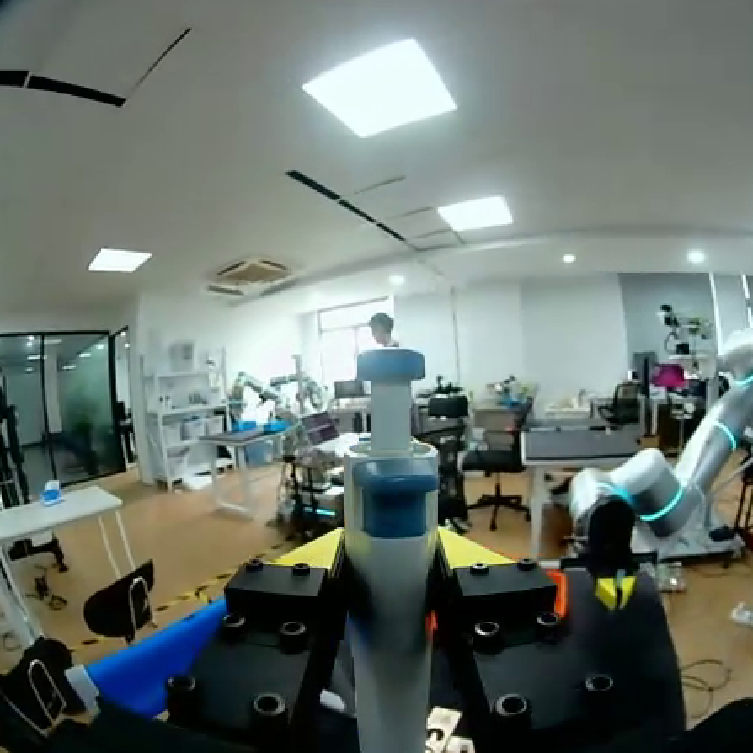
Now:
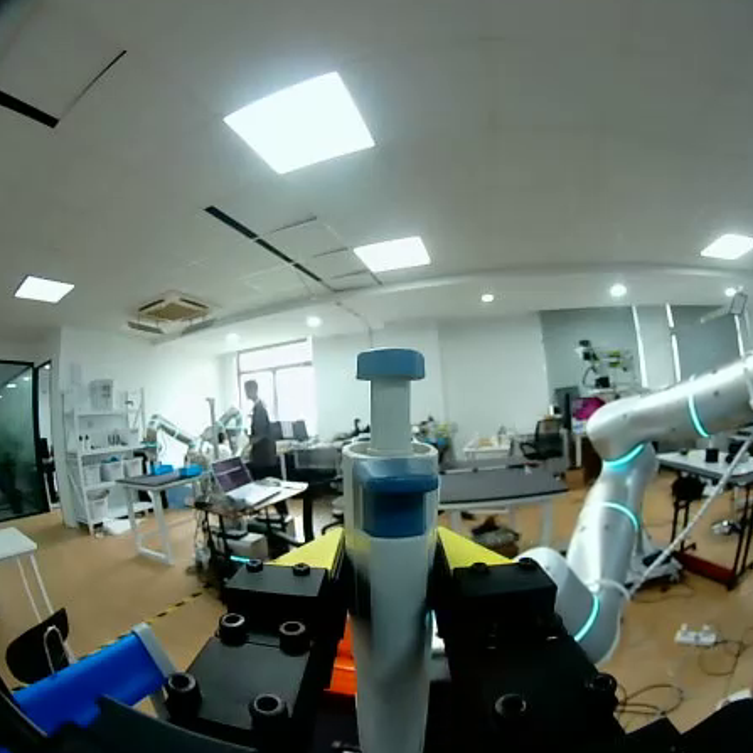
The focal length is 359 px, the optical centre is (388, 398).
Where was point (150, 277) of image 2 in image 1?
[231, 241]
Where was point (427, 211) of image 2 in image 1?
[505, 173]
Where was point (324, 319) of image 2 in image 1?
[406, 277]
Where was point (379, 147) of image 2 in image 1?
[459, 111]
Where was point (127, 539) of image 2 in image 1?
[206, 495]
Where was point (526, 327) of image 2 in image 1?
[607, 290]
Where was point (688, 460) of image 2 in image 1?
out of view
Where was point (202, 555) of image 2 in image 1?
[285, 508]
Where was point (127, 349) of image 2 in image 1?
[206, 312]
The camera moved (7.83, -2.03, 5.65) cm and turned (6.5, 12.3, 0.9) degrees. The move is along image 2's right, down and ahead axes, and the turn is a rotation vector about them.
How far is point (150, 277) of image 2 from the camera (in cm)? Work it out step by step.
Same point in image 1: (231, 241)
Lens distortion: too large to triangulate
Estimated depth ≈ 267.3 cm
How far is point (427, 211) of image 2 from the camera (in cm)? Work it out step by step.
Same point in image 1: (505, 173)
Lens distortion: too large to triangulate
Estimated depth ≈ 239.2 cm
